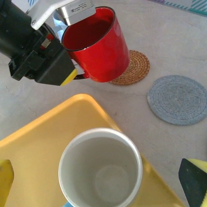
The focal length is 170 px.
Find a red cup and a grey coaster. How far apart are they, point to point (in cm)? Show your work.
Red cup: at (98, 43), depth ~ 21.7 cm
Grey coaster: at (178, 99), depth ~ 30.1 cm
Gap across the image ~ 16.2 cm
Depth gap = 30.1 - 21.7 = 8.4 cm
Distance = sqrt(gap across the image**2 + depth gap**2) = sqrt(16.2**2 + 8.4**2) = 18.2 cm
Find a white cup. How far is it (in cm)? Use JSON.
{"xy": [100, 172], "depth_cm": 25.2}
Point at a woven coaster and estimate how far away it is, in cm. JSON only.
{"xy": [135, 69], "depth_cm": 36.4}
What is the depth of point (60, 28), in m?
0.39
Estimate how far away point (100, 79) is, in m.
0.27
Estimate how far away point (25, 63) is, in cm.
18.7
